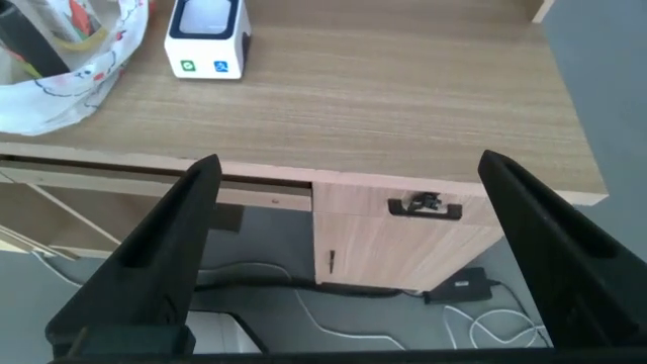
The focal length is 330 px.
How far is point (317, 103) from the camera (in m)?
0.45
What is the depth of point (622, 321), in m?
0.06
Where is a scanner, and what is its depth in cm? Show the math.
Pixel: (207, 36)
Opposite edges: (165, 39), (249, 39)
Apparent span = 249 - 165 = 84 px
Real span: about 11.2 cm
Distance from the camera = focal length * real span / apparent span = 330 * 11.2 / 84 = 44.0 cm
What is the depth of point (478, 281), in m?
1.02
